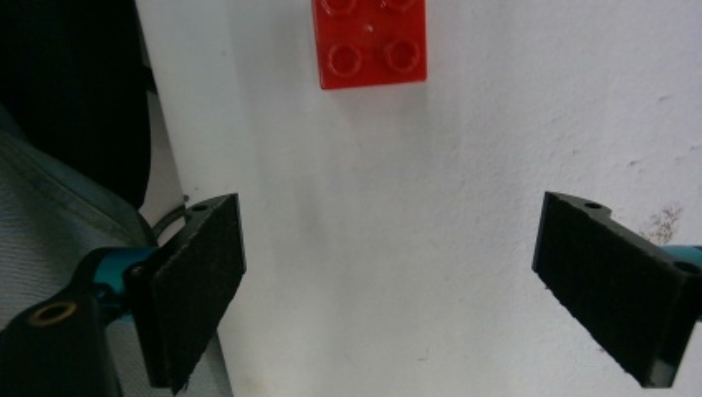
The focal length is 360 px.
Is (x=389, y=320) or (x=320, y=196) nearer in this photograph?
(x=320, y=196)

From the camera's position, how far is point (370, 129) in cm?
14.8

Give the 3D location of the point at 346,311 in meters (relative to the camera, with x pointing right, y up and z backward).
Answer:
(-0.002, -0.055, -0.173)

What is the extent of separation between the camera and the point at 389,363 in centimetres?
18.3

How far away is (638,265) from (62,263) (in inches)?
9.33

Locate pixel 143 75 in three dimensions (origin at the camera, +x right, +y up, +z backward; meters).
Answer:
(-0.179, 0.107, -0.310)

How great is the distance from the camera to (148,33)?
13.3cm

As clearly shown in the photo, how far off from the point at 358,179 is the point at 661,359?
0.110 m

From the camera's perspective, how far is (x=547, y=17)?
139 mm

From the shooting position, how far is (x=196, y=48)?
0.136 m

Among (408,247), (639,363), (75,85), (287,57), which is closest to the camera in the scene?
(639,363)

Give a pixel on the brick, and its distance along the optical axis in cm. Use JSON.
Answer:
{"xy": [370, 40], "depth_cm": 10.0}

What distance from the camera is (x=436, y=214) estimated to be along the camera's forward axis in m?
0.160

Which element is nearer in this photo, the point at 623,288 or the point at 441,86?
the point at 623,288

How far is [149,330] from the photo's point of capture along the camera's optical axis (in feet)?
0.207

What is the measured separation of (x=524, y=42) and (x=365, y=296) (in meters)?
0.128

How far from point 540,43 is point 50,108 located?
0.313 metres

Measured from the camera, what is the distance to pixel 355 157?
0.151 m
